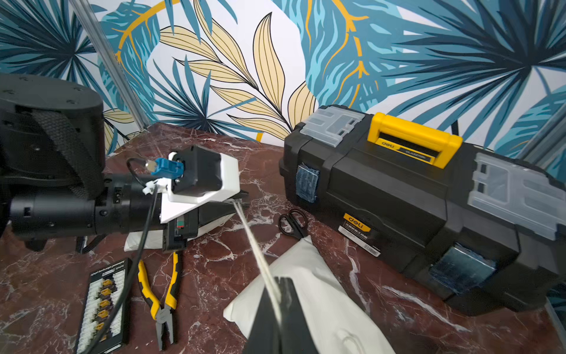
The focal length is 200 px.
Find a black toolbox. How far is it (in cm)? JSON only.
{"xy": [457, 215], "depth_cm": 26.2}
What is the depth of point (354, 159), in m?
0.338
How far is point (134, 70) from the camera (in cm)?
69.3
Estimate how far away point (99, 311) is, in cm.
33.8
